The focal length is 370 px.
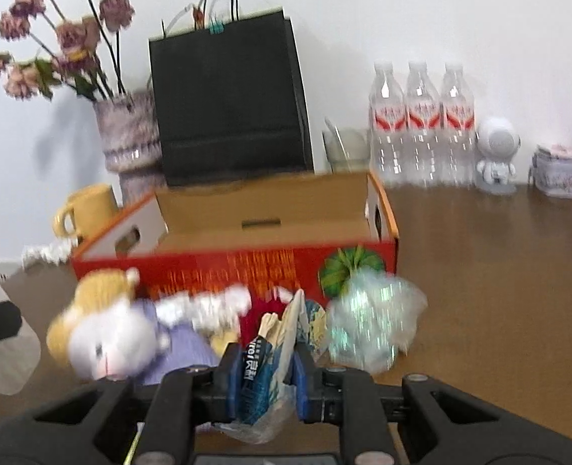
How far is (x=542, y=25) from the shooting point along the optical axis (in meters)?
0.503

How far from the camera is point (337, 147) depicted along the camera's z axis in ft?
2.178

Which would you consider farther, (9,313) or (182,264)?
(182,264)

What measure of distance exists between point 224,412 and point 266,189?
45.7 centimetres

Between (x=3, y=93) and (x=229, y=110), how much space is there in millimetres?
743

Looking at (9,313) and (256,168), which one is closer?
(9,313)

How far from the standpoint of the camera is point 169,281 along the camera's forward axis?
339 mm

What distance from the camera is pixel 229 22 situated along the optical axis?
54.0 centimetres

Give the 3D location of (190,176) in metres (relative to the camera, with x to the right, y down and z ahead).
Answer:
(-0.168, -0.102, 0.645)

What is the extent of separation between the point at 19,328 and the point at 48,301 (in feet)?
1.102

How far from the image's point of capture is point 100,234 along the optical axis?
406mm

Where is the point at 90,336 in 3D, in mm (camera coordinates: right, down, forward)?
(-139, 72, 232)

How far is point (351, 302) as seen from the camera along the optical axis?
0.268m

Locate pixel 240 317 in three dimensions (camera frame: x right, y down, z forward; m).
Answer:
(-0.038, 0.071, 0.306)

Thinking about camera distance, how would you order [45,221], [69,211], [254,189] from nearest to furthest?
[254,189] < [69,211] < [45,221]

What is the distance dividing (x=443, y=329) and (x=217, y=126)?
477 millimetres

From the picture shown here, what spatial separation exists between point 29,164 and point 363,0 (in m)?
0.918

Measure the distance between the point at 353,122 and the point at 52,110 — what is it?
71.9cm

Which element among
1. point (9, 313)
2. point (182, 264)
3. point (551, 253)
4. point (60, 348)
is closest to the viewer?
point (9, 313)

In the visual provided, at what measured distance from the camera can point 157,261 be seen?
329mm

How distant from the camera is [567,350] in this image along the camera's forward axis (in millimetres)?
233

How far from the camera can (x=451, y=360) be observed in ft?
0.836
